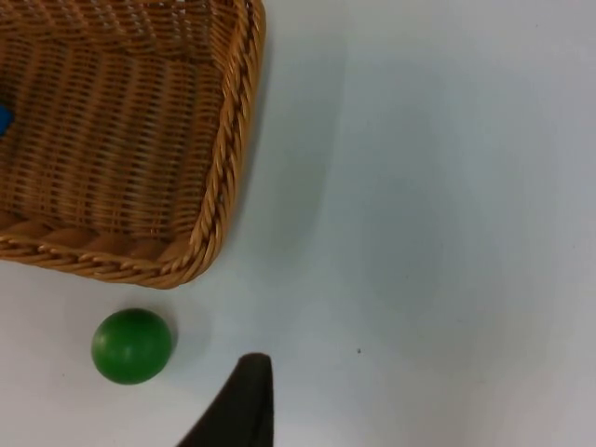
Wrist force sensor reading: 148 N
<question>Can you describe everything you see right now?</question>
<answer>I see a brown woven basket on a pale, smooth surface, with a green object lying just outside it. Something blue is partly visible inside the basket at the left edge, and a black part that is probably my gripper shows at the bottom. The right side of the surface is mostly empty.</answer>
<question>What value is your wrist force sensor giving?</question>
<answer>148 N</answer>
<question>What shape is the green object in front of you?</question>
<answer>The green object is round.</answer>
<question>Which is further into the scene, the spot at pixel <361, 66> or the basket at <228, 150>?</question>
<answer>the spot at pixel <361, 66></answer>
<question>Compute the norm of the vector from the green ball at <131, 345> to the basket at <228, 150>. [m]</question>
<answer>0.122 metres</answer>
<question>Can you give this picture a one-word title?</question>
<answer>Wickerwork</answer>
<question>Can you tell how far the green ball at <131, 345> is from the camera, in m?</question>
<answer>0.320 metres</answer>
